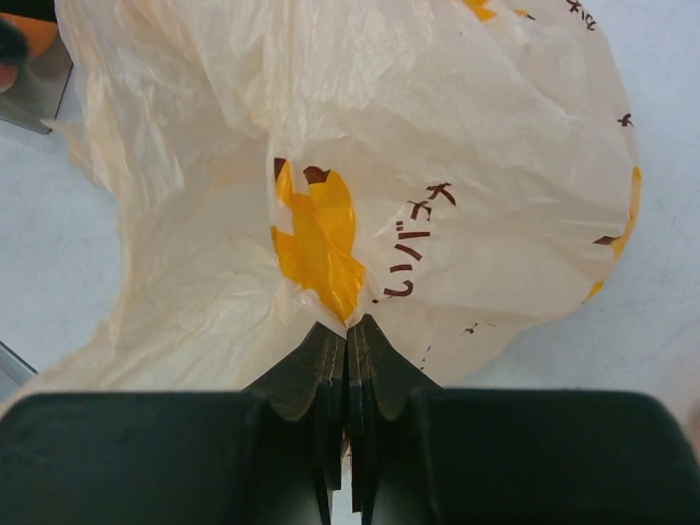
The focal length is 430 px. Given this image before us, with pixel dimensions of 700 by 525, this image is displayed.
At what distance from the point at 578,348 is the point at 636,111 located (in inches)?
6.49

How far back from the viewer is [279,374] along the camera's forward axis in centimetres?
8.8

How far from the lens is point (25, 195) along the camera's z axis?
14.72 inches

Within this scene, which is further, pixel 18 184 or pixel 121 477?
pixel 18 184

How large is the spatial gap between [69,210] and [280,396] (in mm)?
374

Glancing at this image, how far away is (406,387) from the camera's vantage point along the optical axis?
3.19 inches

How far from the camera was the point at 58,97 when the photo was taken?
36.8cm

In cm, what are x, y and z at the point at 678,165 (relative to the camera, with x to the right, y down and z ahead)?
(21.9, -6.3, 28.2)

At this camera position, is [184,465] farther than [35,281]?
No

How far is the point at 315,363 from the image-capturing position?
3.73 inches

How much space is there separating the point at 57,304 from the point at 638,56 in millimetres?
485

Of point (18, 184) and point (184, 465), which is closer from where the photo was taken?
point (184, 465)

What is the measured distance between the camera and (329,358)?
99 millimetres

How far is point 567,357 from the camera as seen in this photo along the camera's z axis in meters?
0.290

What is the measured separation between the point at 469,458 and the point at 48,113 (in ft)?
1.483

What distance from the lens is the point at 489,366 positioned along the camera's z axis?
0.299 m

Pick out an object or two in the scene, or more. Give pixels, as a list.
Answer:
- plastic bag (438, 143)

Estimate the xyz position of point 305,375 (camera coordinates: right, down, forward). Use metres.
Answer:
(-0.009, 0.023, 0.087)
